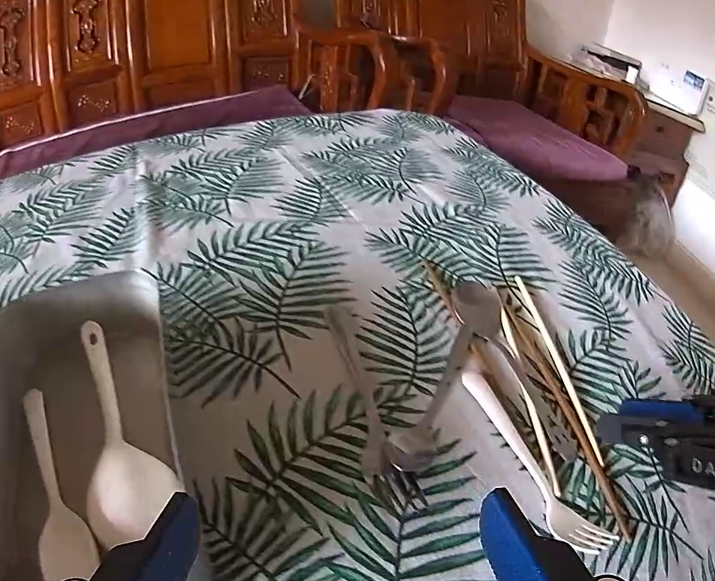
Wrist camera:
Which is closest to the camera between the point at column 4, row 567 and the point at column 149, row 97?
the point at column 4, row 567
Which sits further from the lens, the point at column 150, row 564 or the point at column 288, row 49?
The point at column 288, row 49, it's more distant.
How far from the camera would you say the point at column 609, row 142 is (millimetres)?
About 1221 mm.
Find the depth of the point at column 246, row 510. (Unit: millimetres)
Around 214 mm.
